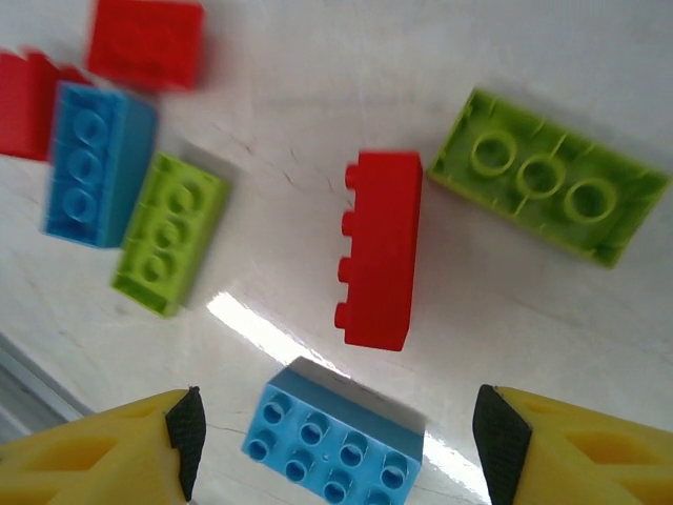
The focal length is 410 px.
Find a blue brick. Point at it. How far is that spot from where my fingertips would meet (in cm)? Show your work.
Where the fingertips would meet: at (338, 409), depth ≈ 9.3 cm
Blue brick: at (334, 447), depth ≈ 15.1 cm
Forward = object depth − fingertip depth = 15.1 − 9.3 = 5.8 cm
Right of the fingertips ≈ 0.0 cm
Down from the fingertips ≈ 3.6 cm
Total distance = √(forward² + right² + down²) = √(5.8² + 0.0² + 3.6²) = 6.8 cm
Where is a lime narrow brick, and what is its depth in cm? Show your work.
Pixel: (179, 209)
Opposite edges: (139, 303), (195, 168)
Size in pixels = √((195 − 139)² + (303 − 168)²) = 146 px
Physical size ≈ 6.3 cm
Distance = focal length × physical size / size in pixels = 410 × 6.3 / 146 = 17.7 cm
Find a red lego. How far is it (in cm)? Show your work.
Pixel: (382, 226)
Opposite edges: (370, 346), (385, 152)
Size in pixels = √((385 − 370)² + (346 − 152)²) = 195 px
Physical size ≈ 6.2 cm
Distance = focal length × physical size / size in pixels = 410 × 6.2 / 195 = 13.0 cm
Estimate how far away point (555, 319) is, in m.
0.15
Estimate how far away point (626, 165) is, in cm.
12.2
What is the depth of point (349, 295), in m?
0.14
